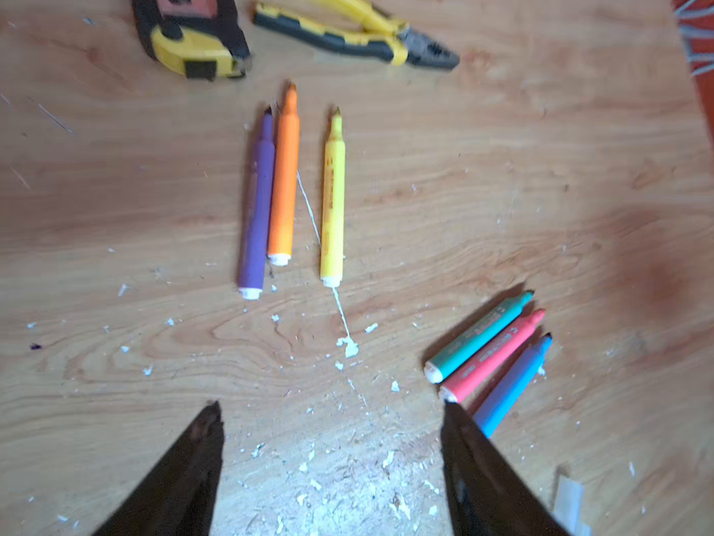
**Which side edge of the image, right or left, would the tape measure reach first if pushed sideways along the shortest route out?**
Left

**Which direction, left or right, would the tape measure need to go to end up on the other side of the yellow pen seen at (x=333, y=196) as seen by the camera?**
Right

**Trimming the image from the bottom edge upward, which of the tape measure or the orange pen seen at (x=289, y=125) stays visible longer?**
The tape measure

